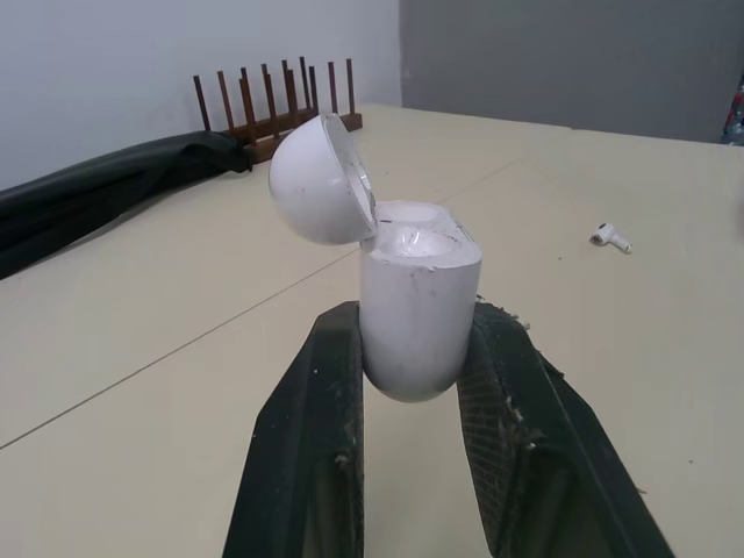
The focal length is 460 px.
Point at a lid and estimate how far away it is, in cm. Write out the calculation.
Location: (319, 183)
Endpoints: (297, 129), (343, 244)
Apparent span = sqrt((343 - 297)**2 + (244 - 129)**2) = 124 px
Actual span ~ 2.0 cm
Depth = focal length * actual span / apparent span = 460 * 2.0 / 124 = 7.4 cm
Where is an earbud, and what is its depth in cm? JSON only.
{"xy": [606, 233], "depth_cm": 31.7}
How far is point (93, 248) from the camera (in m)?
0.39
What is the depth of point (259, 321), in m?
0.28
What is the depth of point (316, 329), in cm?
7.9
